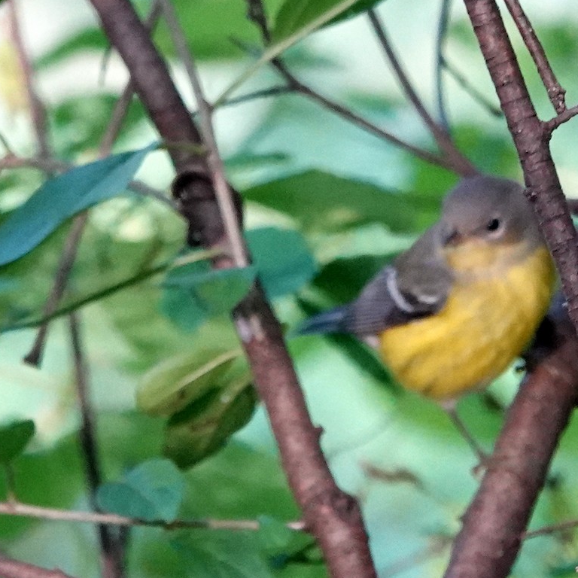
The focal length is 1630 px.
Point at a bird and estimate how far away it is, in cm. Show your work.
Location: (454, 296)
Edge pixels: (390, 370), (530, 207)
Apparent span = sqrt((530 - 390)**2 + (370 - 207)**2) = 215 px
Physical span ~ 9.3 cm
Distance from the camera = focal length * physical span / apparent span = 1630 * 9.3 / 215 = 70.5 cm
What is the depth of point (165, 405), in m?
0.509
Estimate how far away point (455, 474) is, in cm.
74.6
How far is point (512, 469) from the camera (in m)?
0.488
